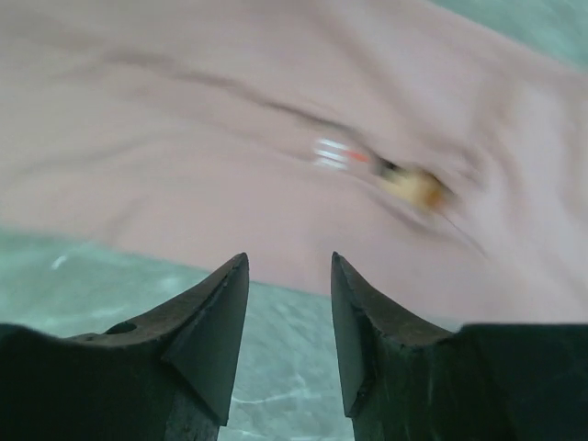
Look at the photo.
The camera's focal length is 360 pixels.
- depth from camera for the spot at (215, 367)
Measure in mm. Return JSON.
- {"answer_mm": 96}
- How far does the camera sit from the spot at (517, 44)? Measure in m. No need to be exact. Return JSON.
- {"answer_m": 0.28}
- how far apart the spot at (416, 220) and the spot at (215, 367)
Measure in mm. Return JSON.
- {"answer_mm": 238}
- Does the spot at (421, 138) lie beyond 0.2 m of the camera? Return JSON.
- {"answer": true}
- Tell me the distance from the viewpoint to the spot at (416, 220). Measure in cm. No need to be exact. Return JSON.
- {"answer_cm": 30}
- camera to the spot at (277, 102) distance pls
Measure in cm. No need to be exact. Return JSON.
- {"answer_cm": 26}
